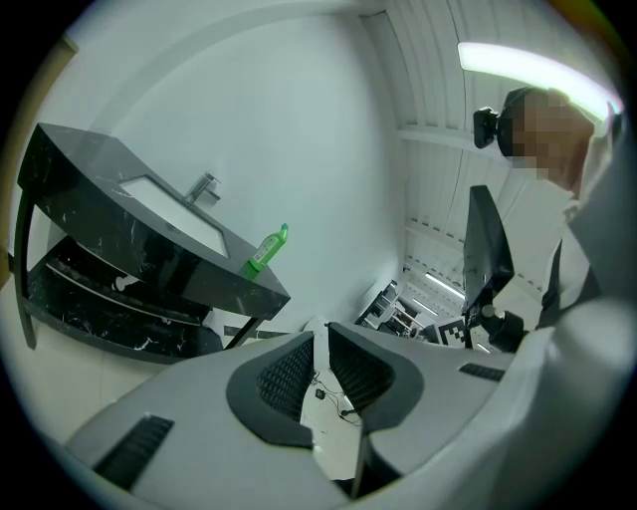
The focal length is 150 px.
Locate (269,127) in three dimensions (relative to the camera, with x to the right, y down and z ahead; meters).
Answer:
(-0.270, -0.676, 0.654)

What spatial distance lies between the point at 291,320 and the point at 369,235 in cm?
143.2

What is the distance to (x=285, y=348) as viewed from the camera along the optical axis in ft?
0.254

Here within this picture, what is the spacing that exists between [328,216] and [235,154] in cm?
83.8

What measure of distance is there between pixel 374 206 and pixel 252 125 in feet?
4.766

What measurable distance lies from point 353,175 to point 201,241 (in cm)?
123.6

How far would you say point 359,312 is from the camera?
3.264 m

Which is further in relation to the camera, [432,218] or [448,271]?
[448,271]

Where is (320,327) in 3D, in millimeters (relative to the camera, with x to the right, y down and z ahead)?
(22, 917, 1735)

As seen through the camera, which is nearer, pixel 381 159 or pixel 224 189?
pixel 224 189

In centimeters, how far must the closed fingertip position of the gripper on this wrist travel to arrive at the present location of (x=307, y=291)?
150.9

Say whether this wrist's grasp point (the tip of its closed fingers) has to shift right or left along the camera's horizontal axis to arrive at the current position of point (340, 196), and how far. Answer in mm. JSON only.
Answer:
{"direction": "right", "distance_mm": 179}

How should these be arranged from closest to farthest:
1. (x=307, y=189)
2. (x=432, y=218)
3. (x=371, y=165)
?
(x=307, y=189) → (x=371, y=165) → (x=432, y=218)

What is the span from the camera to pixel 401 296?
17.397 feet

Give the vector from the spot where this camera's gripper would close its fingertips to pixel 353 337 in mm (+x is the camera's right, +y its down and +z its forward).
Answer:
(13, -2, -27)

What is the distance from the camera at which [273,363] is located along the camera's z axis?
62mm

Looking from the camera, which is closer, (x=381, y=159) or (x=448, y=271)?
(x=381, y=159)

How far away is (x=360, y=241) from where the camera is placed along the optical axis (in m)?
1.804

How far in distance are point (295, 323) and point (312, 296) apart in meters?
0.428

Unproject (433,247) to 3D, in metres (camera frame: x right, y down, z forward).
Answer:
(2.403, -0.110, 2.721)

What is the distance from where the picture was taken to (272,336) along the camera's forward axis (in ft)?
5.026

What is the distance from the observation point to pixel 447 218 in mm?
1901

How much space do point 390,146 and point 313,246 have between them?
4.476ft

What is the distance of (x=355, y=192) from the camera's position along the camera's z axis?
1.340m

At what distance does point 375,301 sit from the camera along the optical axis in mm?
2572

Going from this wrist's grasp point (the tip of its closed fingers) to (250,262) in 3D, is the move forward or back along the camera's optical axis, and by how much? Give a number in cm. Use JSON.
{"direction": "forward", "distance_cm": 49.9}

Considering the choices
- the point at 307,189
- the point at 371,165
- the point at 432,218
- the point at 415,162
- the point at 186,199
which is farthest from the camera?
the point at 432,218
